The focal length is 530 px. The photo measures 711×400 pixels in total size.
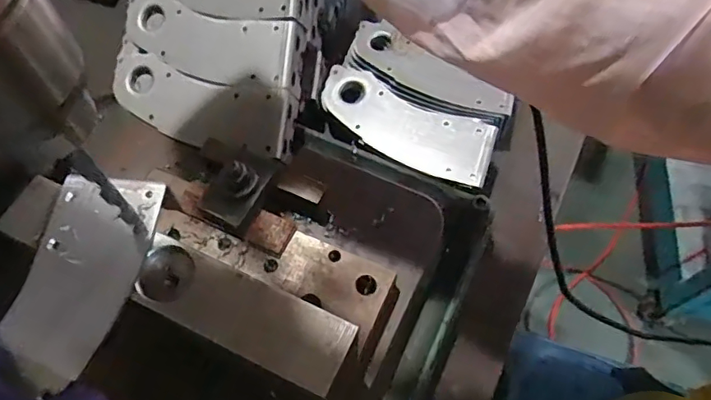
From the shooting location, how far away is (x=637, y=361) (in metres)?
1.18

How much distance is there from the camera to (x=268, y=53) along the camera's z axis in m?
0.46

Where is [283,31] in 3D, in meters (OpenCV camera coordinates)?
(-0.063, -0.148, 0.464)

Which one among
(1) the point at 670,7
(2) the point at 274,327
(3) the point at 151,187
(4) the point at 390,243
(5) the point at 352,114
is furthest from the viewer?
(5) the point at 352,114

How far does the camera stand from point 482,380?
44.5 centimetres

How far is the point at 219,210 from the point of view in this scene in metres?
0.39

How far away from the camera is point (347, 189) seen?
17.75 inches

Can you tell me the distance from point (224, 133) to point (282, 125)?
0.05 meters

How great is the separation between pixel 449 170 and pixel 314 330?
254 millimetres

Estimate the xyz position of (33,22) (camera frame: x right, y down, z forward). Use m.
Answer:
(-0.104, -0.057, 0.167)

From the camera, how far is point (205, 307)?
0.28 meters

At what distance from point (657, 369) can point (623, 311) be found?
0.427 feet

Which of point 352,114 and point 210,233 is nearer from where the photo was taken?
point 210,233

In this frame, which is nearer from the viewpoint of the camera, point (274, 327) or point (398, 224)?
point (274, 327)

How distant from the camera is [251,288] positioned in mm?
284

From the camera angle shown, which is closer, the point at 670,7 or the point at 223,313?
the point at 670,7

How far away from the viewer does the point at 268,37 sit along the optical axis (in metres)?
0.47

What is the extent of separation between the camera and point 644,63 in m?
0.21

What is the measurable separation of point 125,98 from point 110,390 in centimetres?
26.1

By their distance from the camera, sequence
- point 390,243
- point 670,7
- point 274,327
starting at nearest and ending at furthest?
point 670,7 < point 274,327 < point 390,243

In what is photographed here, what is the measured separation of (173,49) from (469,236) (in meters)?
0.31

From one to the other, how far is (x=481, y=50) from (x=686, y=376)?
3.788 feet

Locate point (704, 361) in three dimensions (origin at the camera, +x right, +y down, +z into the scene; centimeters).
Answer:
(71.5, 33.3, 112.6)
